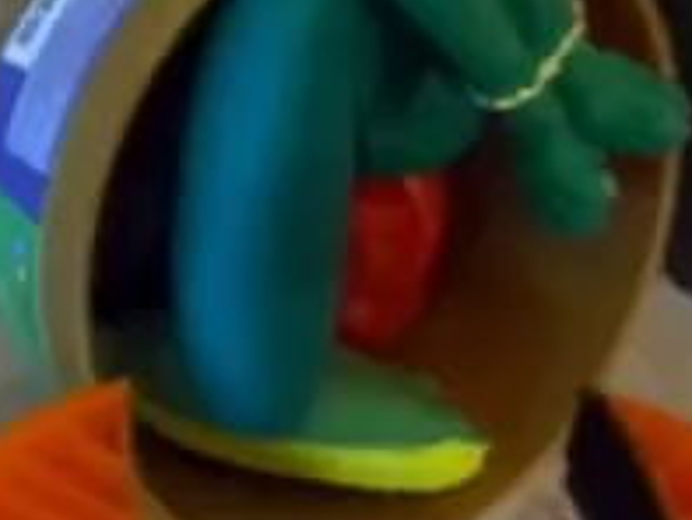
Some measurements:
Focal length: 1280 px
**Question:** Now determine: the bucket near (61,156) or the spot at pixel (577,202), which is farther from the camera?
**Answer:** The spot at pixel (577,202).

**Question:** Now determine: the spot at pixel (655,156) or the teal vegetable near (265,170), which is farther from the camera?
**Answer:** The spot at pixel (655,156).

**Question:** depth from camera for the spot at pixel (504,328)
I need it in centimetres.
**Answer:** Approximately 31 cm.

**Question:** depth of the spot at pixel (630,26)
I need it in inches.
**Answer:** Approximately 11 in.

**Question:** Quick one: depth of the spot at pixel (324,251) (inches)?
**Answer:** Approximately 9 in.

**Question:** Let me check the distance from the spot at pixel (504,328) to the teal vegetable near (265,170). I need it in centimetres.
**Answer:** Approximately 10 cm.

